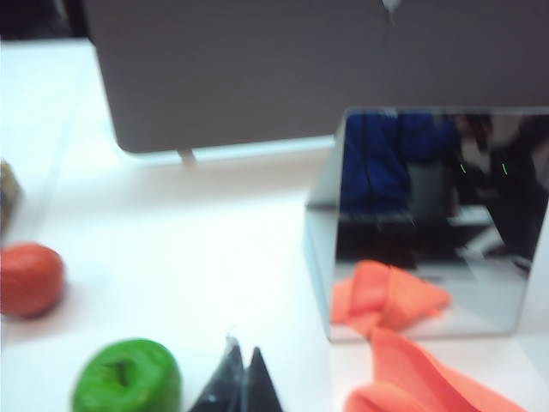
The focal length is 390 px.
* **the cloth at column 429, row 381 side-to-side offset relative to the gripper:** Right 13.6 cm.
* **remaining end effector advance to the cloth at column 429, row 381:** 16.1 cm.
